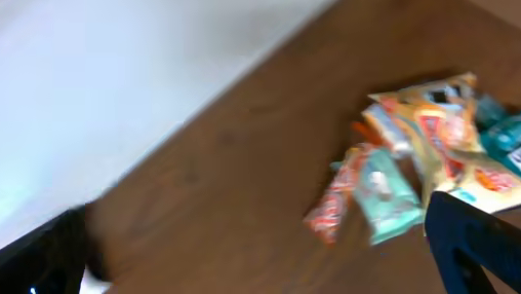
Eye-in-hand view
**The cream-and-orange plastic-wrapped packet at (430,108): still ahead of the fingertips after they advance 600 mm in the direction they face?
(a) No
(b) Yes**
(a) No

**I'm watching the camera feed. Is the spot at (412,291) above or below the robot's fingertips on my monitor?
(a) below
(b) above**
(a) below

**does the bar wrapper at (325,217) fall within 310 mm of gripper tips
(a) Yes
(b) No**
(b) No

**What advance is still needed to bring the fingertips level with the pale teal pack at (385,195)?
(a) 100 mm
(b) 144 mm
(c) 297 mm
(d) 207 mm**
(c) 297 mm

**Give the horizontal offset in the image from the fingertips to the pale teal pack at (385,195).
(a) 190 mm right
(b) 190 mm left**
(a) 190 mm right

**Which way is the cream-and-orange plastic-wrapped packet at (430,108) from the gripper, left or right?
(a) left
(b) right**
(b) right

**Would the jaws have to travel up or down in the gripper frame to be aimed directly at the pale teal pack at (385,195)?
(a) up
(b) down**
(b) down

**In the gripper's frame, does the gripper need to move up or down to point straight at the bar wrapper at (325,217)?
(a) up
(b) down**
(b) down

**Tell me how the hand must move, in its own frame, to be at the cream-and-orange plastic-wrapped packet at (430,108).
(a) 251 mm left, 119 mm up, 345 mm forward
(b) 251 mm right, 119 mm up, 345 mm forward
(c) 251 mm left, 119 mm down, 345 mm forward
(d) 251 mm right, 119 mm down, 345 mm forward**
(d) 251 mm right, 119 mm down, 345 mm forward

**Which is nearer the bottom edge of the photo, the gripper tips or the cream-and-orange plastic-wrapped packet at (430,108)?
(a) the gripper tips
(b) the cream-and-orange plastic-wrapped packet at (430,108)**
(a) the gripper tips

